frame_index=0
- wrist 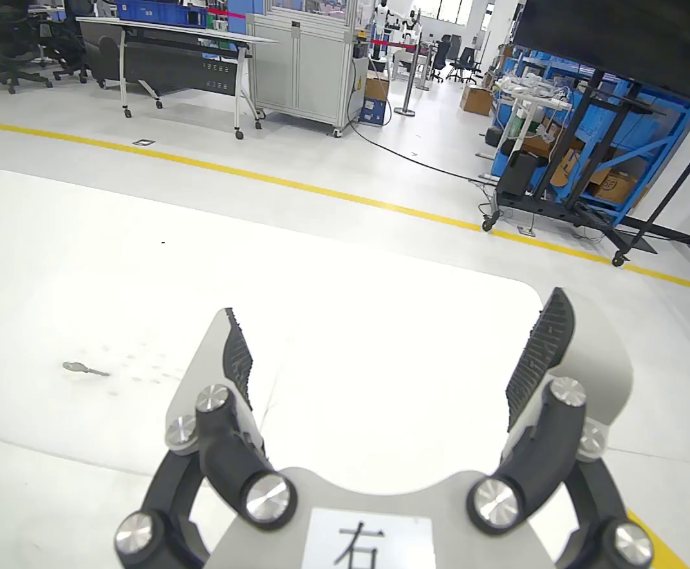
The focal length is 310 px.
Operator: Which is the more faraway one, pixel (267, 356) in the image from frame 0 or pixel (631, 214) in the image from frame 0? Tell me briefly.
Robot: Pixel (631, 214) in the image from frame 0 is farther.
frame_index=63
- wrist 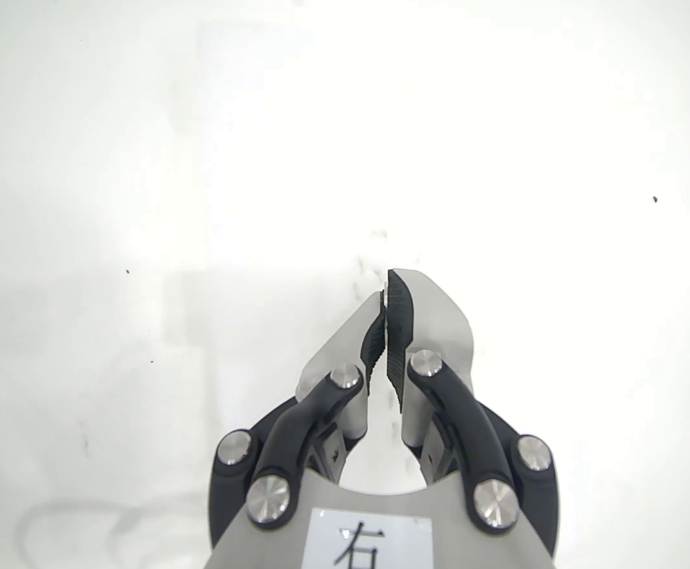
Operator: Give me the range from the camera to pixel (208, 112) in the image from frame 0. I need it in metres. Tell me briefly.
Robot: Maybe 3.08 metres.
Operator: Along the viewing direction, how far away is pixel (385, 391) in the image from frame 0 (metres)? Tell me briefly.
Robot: I'd estimate 0.33 metres.
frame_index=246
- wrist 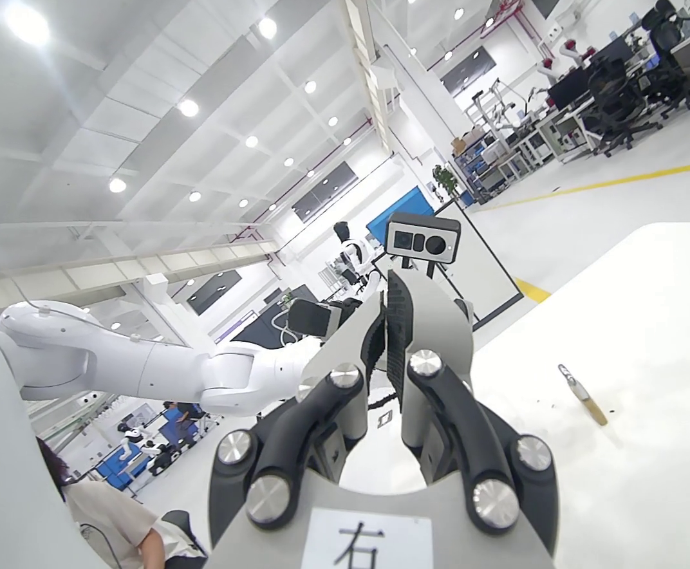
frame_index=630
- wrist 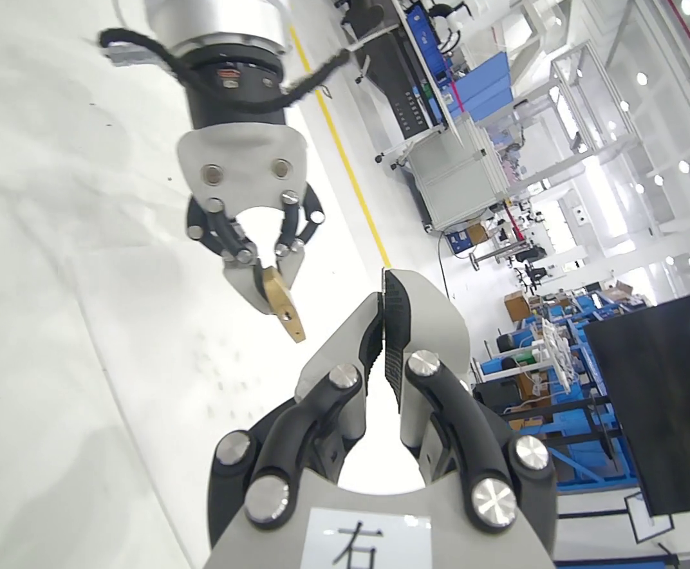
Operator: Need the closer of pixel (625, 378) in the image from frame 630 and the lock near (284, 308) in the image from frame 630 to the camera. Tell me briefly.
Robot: Should be the lock near (284, 308) in the image from frame 630.
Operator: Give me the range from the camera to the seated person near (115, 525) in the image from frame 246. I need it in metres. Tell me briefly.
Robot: It's roughly 1.00 metres from the lens.
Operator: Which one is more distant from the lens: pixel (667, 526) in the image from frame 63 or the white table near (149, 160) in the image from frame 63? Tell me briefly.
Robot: Pixel (667, 526) in the image from frame 63 lies farther out.
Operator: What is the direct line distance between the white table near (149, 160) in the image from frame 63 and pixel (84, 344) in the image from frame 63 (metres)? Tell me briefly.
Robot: They're about 0.09 metres apart.
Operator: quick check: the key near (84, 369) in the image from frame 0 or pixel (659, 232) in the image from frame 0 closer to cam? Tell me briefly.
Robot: That would be the key near (84, 369) in the image from frame 0.
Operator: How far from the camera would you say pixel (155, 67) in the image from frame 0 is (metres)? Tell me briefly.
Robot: I'd estimate 2.64 metres.
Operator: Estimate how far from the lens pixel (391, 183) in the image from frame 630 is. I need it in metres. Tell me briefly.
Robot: The camera is 3.09 metres from pixel (391, 183) in the image from frame 630.
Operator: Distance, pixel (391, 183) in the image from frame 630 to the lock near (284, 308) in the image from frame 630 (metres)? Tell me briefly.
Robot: It comes to 3.12 metres.
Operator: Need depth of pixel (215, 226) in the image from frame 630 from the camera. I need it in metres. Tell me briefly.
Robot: 0.19 metres, roughly.
